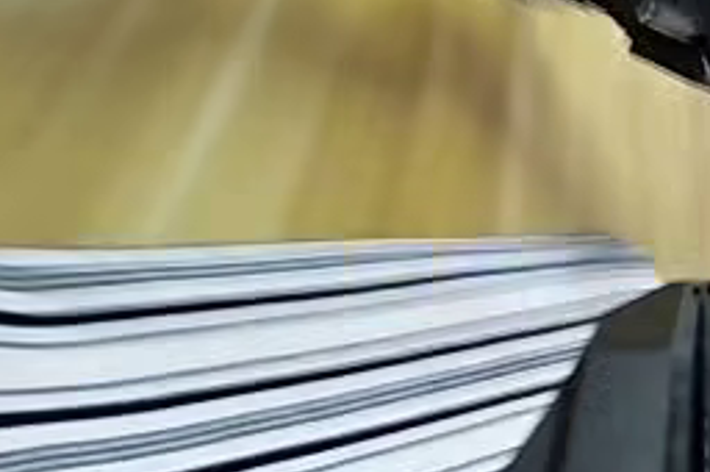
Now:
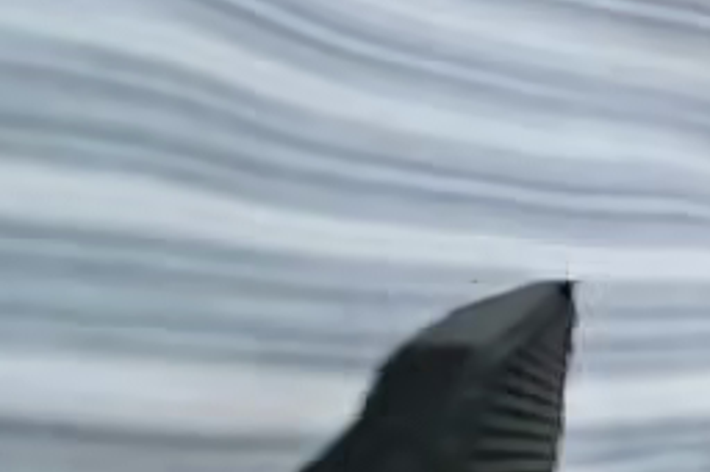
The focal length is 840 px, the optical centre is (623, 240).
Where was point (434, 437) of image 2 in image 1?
on the gripper
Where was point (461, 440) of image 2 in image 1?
on the gripper
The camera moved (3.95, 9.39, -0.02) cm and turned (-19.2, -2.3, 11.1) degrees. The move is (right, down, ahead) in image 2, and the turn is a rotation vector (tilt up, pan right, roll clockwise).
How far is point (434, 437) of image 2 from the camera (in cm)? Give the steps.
In image 1: it moves with the camera, so can't triangulate
Estimated depth ≈ 6.8 cm
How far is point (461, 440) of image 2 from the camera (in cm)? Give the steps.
In image 1: it moves with the camera, so can't triangulate
Estimated depth ≈ 6.7 cm
